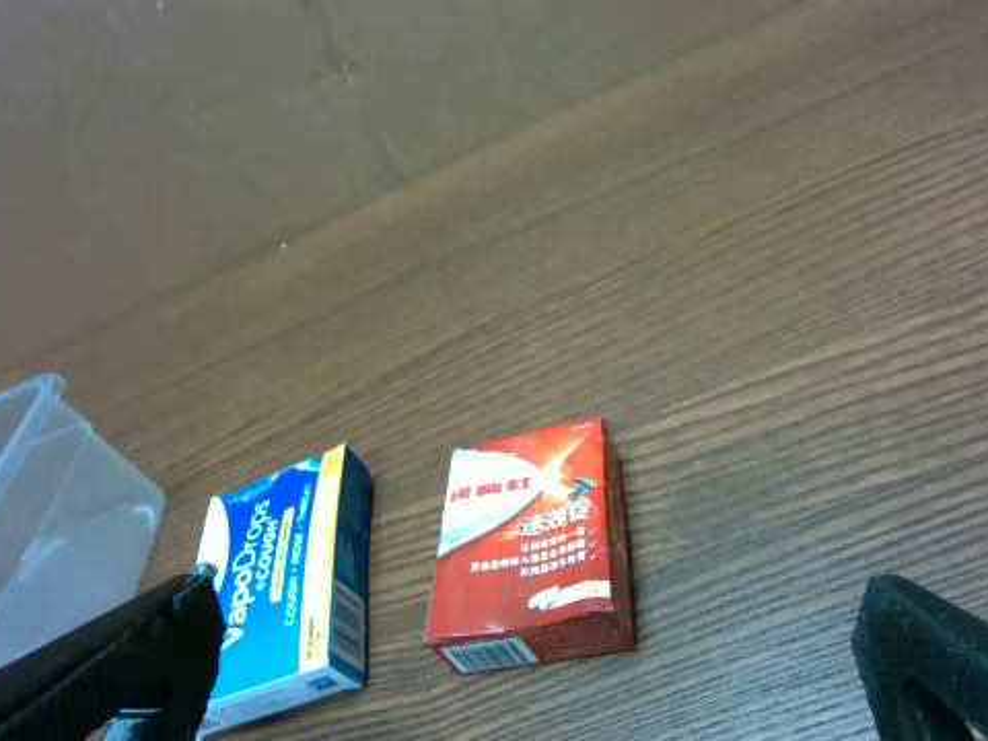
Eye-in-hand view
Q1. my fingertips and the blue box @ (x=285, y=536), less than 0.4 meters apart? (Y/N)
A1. Y.

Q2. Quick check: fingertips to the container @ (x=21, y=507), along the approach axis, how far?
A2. 183 millimeters ahead.

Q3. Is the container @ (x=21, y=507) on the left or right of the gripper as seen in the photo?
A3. The answer is left.

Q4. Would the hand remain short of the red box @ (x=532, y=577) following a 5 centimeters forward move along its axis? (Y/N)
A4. Y.

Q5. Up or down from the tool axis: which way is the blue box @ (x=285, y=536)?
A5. Shift down.

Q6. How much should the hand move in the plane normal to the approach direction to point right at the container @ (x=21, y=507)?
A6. You'd move 241 millimeters left and 118 millimeters down.

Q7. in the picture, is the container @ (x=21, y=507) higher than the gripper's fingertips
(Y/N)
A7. Y.

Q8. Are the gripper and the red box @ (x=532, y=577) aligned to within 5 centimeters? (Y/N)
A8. N.

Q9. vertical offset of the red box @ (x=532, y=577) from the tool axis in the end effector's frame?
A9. You'd move 95 millimeters down.

